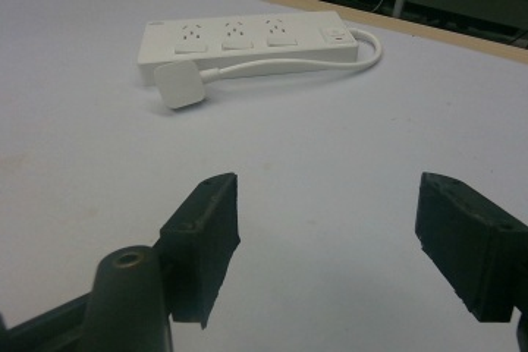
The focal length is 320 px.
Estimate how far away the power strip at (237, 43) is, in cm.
32.0
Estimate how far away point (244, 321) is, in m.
0.167
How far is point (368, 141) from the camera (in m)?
0.262
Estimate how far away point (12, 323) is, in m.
0.163
